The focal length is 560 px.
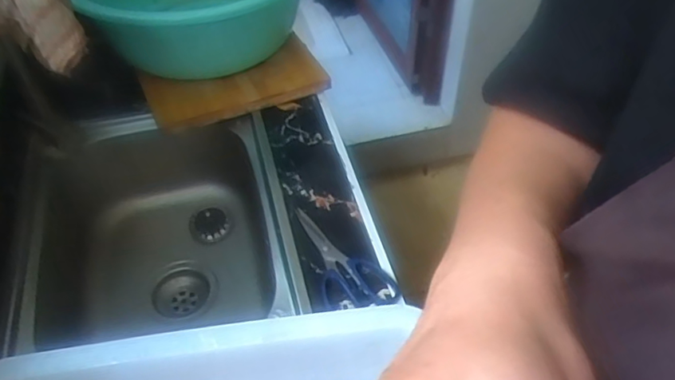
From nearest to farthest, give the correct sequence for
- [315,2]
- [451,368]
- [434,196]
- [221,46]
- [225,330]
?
[451,368] < [225,330] < [221,46] < [434,196] < [315,2]

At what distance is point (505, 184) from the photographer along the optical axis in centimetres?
27.3

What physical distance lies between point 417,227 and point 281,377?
1552mm

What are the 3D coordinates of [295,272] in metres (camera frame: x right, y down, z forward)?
(-0.052, 0.102, 0.698)

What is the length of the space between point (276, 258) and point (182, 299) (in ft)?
0.84

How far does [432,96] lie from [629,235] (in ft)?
6.28

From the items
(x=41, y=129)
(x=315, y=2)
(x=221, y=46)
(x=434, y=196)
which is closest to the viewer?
(x=41, y=129)

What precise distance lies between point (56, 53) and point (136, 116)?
1.081 feet

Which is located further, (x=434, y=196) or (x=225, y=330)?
(x=434, y=196)

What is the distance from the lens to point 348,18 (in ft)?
7.90

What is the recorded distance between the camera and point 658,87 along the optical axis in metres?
0.21

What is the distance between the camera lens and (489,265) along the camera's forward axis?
21.5 cm

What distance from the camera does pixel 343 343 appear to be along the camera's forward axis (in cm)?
47.5

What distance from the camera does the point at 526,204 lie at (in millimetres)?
244

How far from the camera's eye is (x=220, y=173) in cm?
96.0

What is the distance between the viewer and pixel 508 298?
19.5 centimetres

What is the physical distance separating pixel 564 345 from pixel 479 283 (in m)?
0.04

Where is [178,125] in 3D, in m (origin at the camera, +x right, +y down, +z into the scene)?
(-0.245, -0.099, 0.871)

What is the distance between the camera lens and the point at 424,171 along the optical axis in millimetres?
2001

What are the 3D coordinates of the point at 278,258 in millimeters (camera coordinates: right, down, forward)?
(-75, 87, 718)

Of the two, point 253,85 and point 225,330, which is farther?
point 253,85

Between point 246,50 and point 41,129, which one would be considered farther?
point 246,50

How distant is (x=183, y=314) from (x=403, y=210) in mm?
1210
